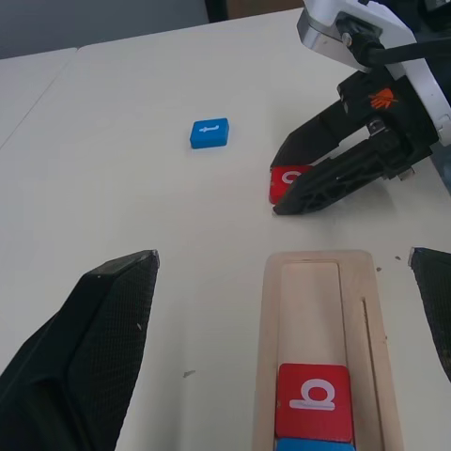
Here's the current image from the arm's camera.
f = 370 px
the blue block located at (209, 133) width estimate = 0.031 m
